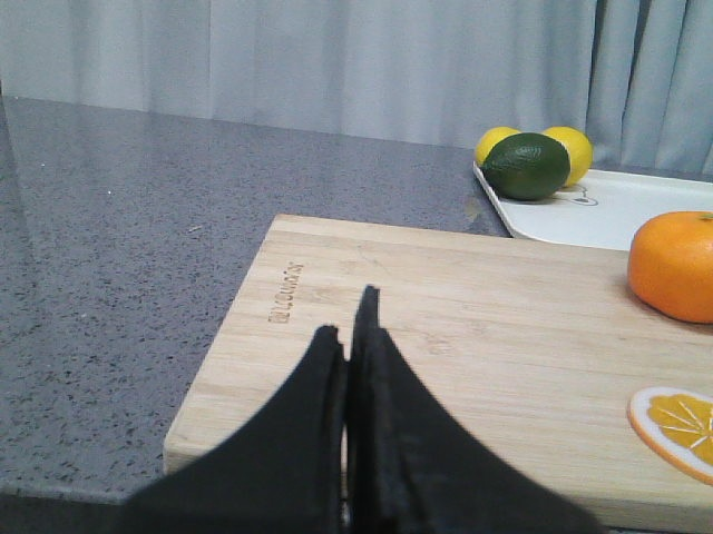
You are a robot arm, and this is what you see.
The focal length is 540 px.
(1) Find an orange and give the pixel.
Solution: (x=673, y=267)
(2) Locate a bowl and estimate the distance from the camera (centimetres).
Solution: I don't see the bowl anywhere in the frame.
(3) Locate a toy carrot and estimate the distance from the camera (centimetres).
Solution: I can't see the toy carrot here.
